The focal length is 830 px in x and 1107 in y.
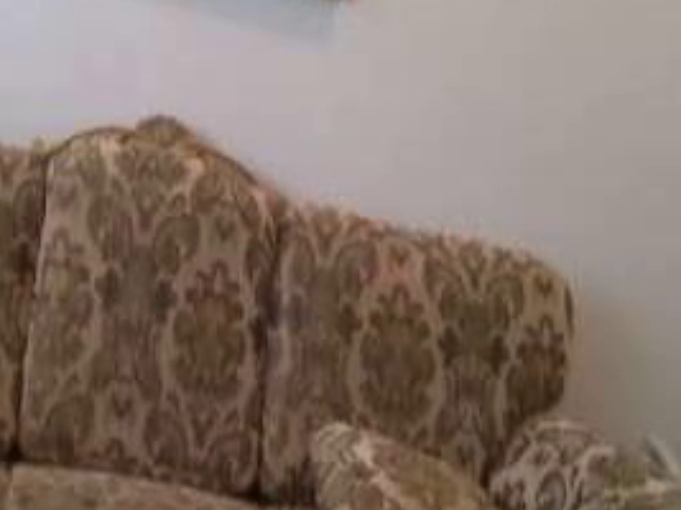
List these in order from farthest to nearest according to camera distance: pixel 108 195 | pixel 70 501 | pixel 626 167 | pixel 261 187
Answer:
pixel 626 167
pixel 261 187
pixel 108 195
pixel 70 501

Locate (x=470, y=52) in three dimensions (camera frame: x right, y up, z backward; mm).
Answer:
(341, 412, -2402)

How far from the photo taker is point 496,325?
2.108m

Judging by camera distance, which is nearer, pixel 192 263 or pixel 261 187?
pixel 192 263

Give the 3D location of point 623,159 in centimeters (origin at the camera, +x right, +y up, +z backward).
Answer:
(79.3, 19.8, -256.0)

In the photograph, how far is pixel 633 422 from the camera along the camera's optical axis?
260.2 centimetres

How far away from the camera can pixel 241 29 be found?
2207 millimetres

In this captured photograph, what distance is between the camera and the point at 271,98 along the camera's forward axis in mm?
2241

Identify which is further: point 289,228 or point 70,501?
point 289,228

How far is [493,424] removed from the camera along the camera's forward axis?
209.1 cm

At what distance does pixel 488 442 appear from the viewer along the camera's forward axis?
6.833ft

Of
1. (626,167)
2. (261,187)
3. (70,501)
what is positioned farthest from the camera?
(626,167)

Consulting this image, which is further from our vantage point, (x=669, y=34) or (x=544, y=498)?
(x=669, y=34)

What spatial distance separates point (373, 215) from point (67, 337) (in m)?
0.915

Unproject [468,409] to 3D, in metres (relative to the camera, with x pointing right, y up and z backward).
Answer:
(0.300, -0.283, -2.067)

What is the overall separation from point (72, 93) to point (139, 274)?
0.473 m

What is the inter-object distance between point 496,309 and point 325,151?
553mm

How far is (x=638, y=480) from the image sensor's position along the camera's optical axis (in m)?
1.770

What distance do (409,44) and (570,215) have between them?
60.4cm

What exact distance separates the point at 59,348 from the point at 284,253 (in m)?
0.556

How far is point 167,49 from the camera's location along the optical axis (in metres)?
2.147

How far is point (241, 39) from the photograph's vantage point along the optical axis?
7.246 ft

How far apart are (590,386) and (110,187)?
1.492 meters
